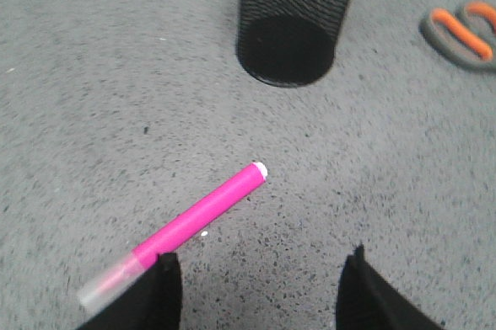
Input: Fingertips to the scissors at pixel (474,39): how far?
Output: Around 32.6 centimeters to the scissors at pixel (474,39).
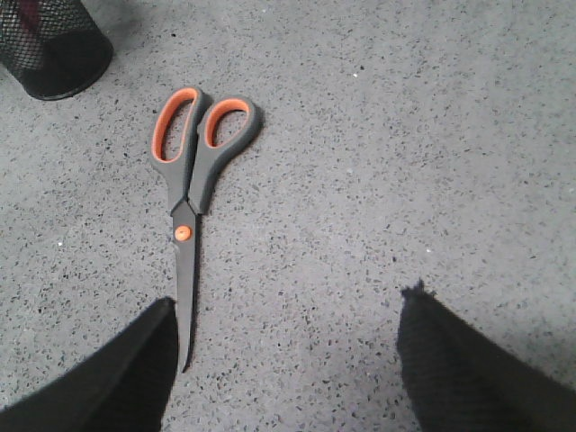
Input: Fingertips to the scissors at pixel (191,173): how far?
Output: Around 19.8 centimeters to the scissors at pixel (191,173).
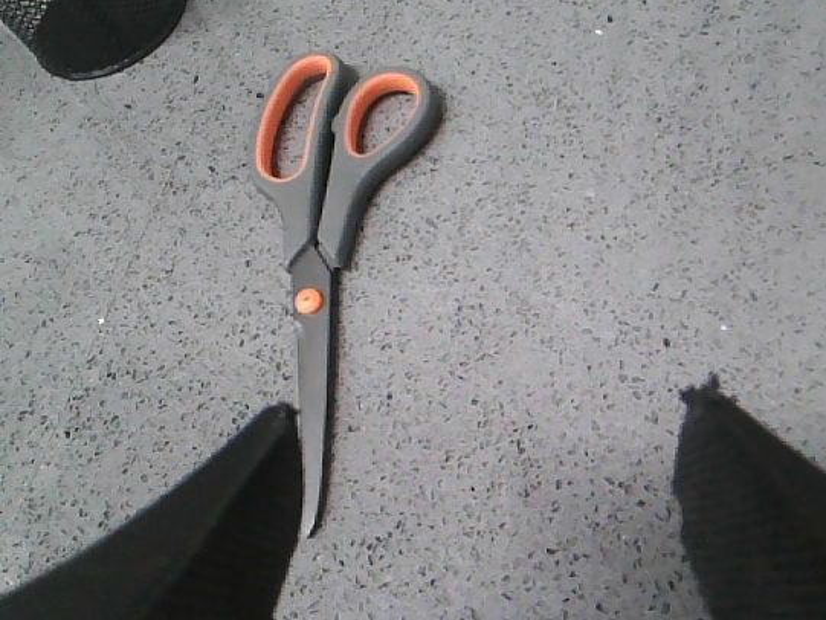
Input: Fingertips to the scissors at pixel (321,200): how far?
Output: Around 19.9 centimeters to the scissors at pixel (321,200).
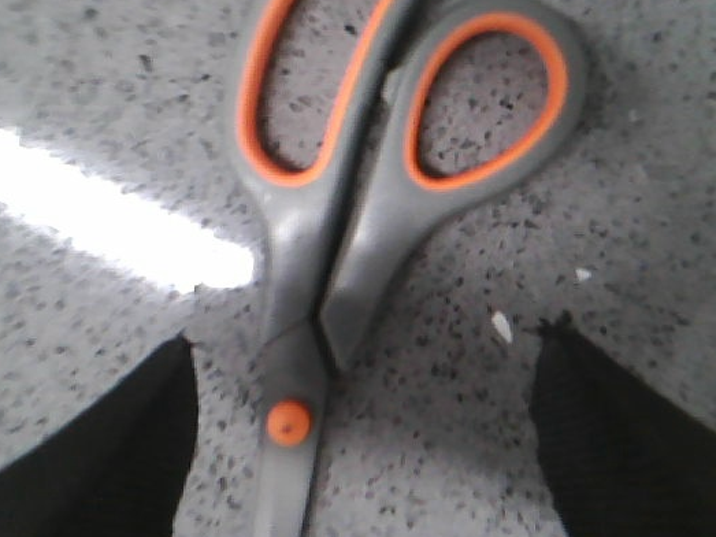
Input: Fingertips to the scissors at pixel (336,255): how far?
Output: Around 4.2 centimeters to the scissors at pixel (336,255).
